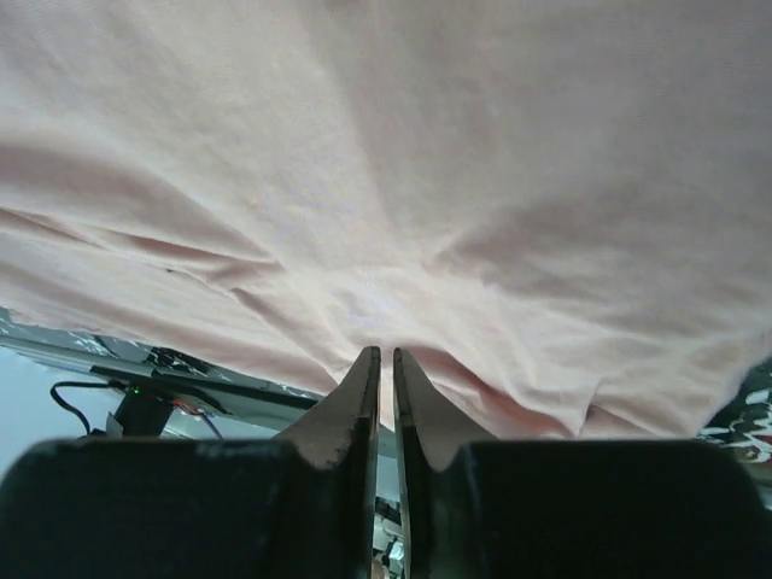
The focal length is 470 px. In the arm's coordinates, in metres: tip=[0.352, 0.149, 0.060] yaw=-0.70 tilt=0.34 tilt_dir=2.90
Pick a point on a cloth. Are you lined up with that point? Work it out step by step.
Cloth: at (515, 192)
Going straight down, the gripper lands at: (420, 252)
Offset right in the picture ~ 0.026 m
Offset up in the picture ~ 0.039 m
Picture right, in the arm's axes = (cos(yaw), sin(yaw)) = (cos(-0.70), sin(-0.70)) = (0.765, -0.644)
Picture up, in the arm's axes = (-sin(yaw), cos(yaw)) = (0.644, 0.765)
Move = offset right * picture right + offset up * picture up = 0.026 * (0.765, -0.644) + 0.039 * (0.644, 0.765) = (0.045, 0.013) m
Goal = tip + move = (0.352, 0.149) + (0.045, 0.013) = (0.397, 0.162) m
Length of the move = sqrt(0.045**2 + 0.013**2) = 0.047 m
Lined up (within 0.02 m)? 0.047 >= 0.02, so no
